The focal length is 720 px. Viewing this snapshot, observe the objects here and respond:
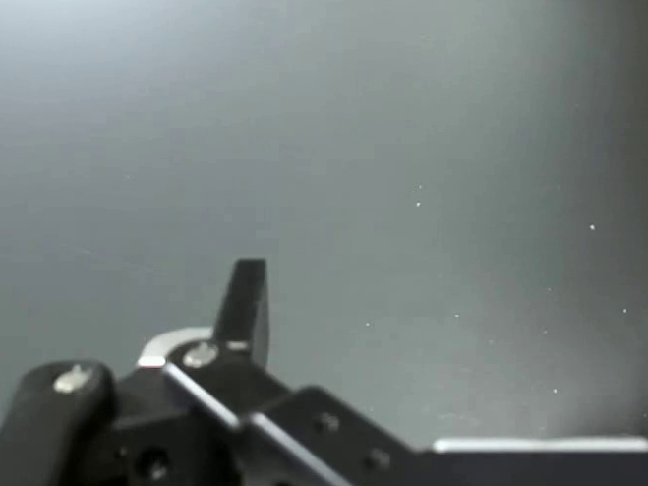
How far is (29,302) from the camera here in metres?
0.608

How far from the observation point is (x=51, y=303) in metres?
0.603

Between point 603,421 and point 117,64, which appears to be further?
point 117,64

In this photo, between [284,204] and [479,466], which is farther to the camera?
[284,204]

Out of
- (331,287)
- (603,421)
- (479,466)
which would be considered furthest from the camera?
(331,287)

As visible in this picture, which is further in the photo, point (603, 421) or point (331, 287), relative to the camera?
point (331, 287)

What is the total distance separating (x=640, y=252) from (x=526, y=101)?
129 mm

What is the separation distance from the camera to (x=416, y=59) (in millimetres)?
529

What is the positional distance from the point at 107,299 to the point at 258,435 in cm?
52.3

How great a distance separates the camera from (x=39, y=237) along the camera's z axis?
0.608 m

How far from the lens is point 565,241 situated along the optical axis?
1.635ft

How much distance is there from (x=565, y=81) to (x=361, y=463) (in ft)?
1.536

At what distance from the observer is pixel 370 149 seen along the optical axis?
53.6cm

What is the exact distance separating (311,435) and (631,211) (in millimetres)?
452

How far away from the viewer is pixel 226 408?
0.338 feet

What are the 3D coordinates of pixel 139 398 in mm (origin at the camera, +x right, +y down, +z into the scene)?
(-29, 25, 116)

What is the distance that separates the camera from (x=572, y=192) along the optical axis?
49.8 cm

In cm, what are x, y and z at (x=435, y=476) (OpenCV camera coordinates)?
(1.2, 2.6, 8.2)

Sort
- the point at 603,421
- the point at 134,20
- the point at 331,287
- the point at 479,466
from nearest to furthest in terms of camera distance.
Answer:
the point at 479,466, the point at 603,421, the point at 331,287, the point at 134,20

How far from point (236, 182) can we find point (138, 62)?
135 mm

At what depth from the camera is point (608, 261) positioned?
19.33 inches

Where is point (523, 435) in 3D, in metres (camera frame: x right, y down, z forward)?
(0.137, 0.132, 0.503)
